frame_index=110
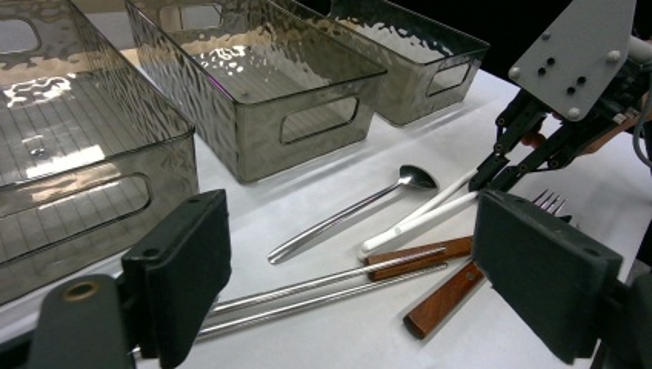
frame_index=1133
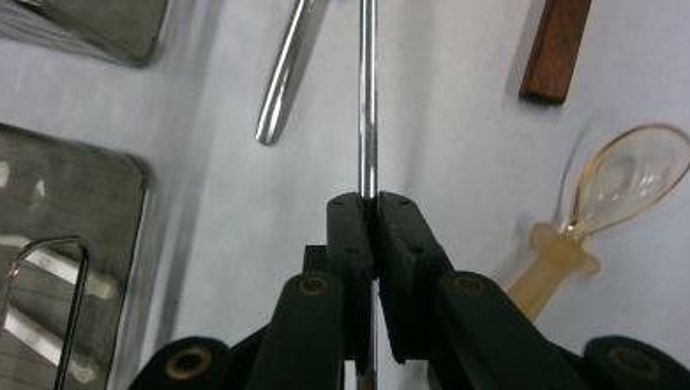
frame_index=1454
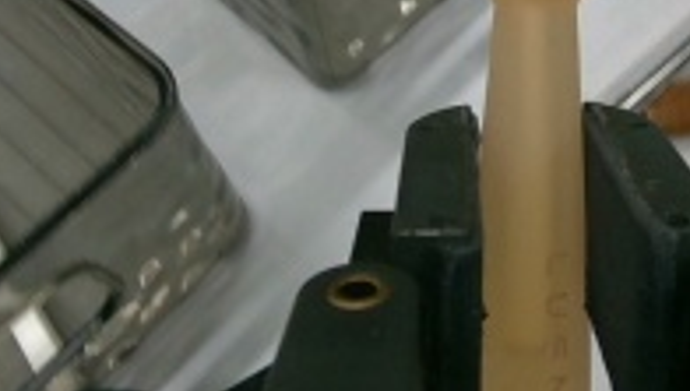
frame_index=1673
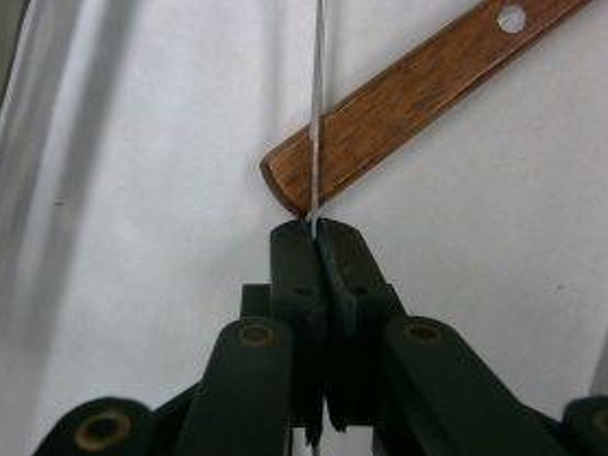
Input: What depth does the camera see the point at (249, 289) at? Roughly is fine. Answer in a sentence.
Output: The point at (249, 289) lies at roughly 87 millimetres from the camera.
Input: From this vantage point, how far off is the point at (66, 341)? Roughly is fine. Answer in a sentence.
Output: In camera coordinates, the point at (66, 341) has a depth of 109 millimetres.
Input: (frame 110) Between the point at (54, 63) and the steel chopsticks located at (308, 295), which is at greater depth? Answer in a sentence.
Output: Looking at the point at (54, 63) and the steel chopsticks located at (308, 295), the one further back is the point at (54, 63).
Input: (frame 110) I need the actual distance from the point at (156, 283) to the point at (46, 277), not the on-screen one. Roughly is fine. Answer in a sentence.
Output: A string stretched from the point at (156, 283) to the point at (46, 277) would measure 180 millimetres.
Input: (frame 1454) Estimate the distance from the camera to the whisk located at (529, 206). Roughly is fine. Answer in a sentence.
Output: From the look of it, the whisk located at (529, 206) is 85 millimetres from the camera.
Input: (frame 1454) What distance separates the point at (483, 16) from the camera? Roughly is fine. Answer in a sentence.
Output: The range from the camera to the point at (483, 16) is 227 millimetres.
